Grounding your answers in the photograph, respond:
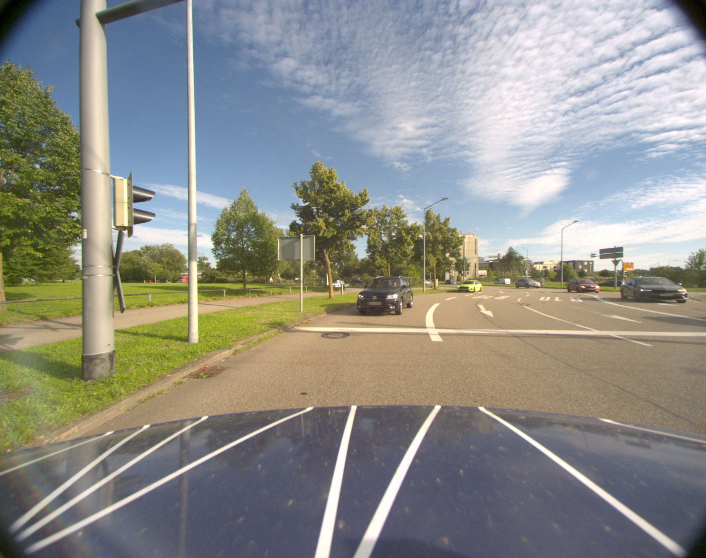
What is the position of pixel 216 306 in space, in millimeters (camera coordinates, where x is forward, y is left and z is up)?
(13570, 7526, -1364)

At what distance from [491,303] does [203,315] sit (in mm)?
15584

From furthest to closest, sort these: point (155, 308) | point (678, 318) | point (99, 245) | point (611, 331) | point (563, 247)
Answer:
point (563, 247) → point (155, 308) → point (678, 318) → point (611, 331) → point (99, 245)

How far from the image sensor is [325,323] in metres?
9.17

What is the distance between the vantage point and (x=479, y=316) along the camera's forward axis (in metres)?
10.5

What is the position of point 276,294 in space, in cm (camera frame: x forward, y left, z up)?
(2112, 663, -107)

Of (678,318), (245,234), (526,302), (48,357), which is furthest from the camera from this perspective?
(245,234)

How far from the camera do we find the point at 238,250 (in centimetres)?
1899

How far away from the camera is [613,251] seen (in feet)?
92.5

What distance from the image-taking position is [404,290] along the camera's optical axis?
1167cm

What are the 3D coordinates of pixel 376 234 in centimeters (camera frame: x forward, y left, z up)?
(2342, -210, 444)

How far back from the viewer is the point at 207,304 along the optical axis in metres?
14.4

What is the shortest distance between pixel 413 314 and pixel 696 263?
65.2 meters

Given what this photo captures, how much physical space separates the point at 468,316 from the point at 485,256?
36.9 metres

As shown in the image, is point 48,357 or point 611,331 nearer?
point 48,357

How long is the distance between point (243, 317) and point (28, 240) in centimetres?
875

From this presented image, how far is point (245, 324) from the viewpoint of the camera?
336 inches

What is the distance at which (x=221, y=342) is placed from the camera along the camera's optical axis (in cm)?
614

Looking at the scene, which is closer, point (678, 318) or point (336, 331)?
point (336, 331)

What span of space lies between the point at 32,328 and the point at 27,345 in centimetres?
300

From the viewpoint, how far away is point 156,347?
5.90 meters

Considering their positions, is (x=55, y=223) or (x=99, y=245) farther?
(x=55, y=223)

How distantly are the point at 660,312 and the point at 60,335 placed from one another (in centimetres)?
2186
